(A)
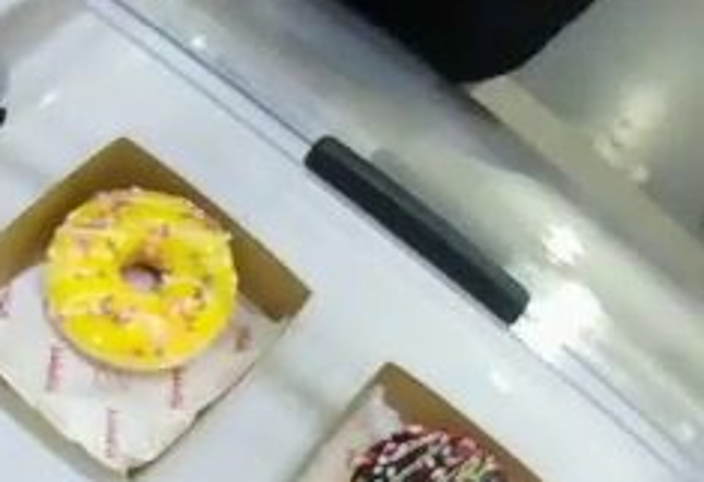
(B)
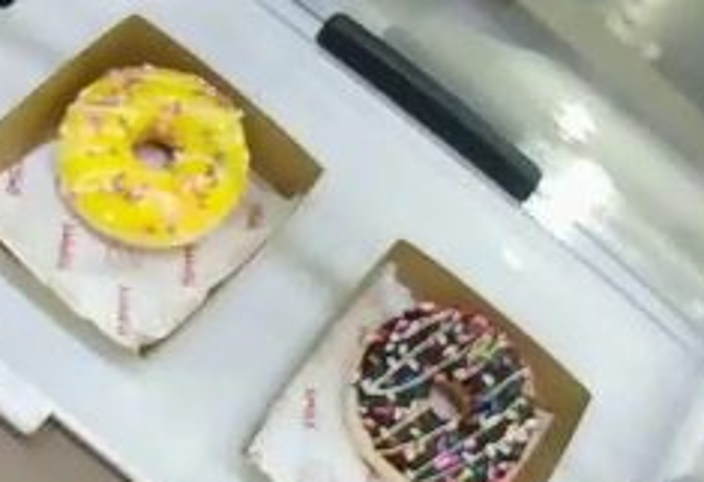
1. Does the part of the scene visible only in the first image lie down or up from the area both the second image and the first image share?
up
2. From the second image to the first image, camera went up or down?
up
